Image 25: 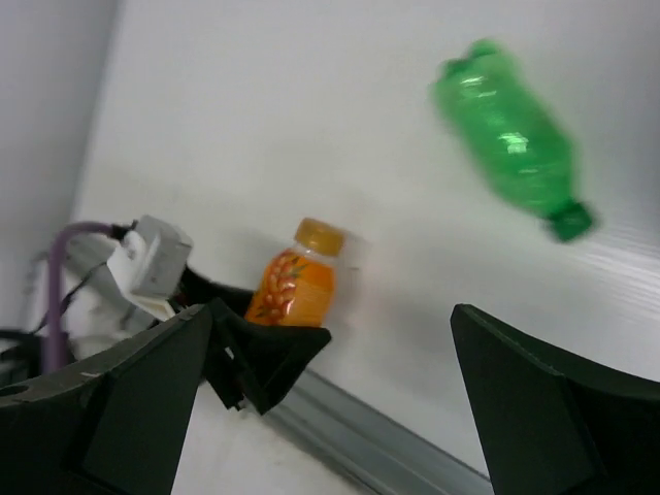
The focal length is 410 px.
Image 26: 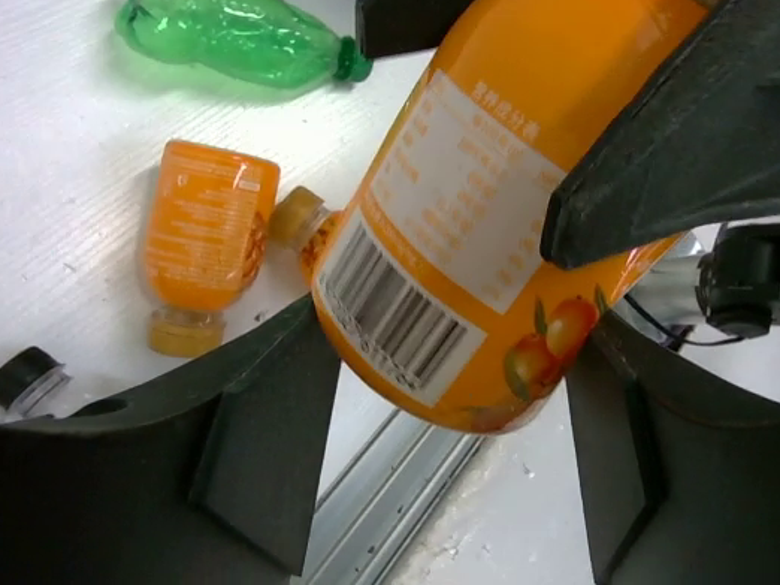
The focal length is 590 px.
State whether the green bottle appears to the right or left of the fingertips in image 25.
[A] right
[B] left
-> A
